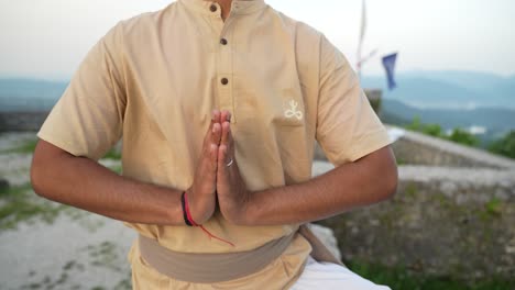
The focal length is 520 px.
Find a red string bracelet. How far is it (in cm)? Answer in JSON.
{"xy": [194, 223], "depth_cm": 92.1}
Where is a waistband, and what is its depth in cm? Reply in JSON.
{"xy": [210, 260], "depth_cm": 100.5}
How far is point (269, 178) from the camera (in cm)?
102.6
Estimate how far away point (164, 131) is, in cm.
95.1
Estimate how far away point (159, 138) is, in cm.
97.7
